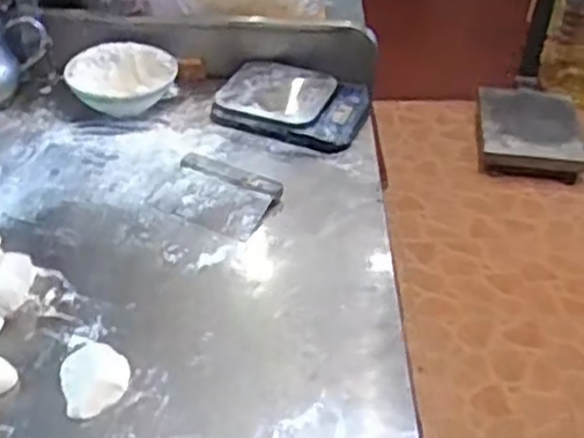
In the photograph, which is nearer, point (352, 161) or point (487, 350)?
point (352, 161)

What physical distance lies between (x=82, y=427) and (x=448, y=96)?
2118mm

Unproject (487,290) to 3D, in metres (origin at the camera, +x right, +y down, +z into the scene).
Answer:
(0.514, 0.189, 2.121)

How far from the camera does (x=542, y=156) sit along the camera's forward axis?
8.477 ft

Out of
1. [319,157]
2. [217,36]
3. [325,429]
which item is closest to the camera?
[325,429]

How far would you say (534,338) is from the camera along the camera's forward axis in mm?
1987

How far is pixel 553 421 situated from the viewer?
177.5 centimetres

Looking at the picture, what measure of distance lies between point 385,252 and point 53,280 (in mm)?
379

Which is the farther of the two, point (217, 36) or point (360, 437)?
point (217, 36)

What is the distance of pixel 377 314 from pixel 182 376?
0.728 feet

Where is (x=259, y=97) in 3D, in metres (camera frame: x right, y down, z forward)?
(-0.046, -0.174, 1.139)

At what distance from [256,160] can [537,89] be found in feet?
6.462

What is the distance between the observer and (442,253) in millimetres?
2187

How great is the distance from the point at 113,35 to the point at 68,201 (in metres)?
0.350

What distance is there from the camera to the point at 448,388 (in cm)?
181.9

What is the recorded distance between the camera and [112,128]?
1118 mm

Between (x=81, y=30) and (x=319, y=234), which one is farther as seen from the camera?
(x=81, y=30)

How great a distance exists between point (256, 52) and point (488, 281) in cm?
116.0

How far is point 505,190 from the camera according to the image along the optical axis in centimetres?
246.8

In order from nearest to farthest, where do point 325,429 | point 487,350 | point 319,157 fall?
point 325,429
point 319,157
point 487,350

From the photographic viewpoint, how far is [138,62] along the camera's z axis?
1170mm

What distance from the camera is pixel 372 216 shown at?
0.996 m

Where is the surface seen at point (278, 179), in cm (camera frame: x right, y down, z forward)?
(-1.8, -5.0, 102.3)
